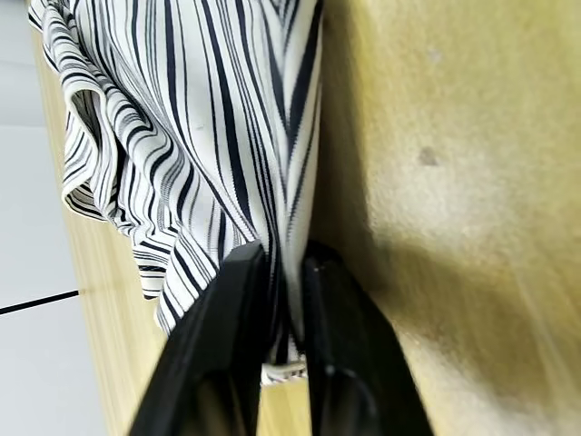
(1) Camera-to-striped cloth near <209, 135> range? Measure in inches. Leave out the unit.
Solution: 4.1
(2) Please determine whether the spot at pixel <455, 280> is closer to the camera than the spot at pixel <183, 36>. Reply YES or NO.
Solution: YES
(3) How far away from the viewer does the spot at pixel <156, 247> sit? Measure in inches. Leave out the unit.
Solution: 6.8
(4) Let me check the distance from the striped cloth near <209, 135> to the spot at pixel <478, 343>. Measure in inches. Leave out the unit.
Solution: 4.2
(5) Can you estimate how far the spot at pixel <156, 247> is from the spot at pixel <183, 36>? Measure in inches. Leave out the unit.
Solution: 4.6
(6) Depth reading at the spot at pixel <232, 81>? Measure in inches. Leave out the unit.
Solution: 3.7
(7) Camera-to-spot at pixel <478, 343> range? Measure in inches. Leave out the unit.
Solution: 2.6
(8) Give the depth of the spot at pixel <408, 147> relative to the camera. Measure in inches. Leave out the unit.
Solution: 2.8
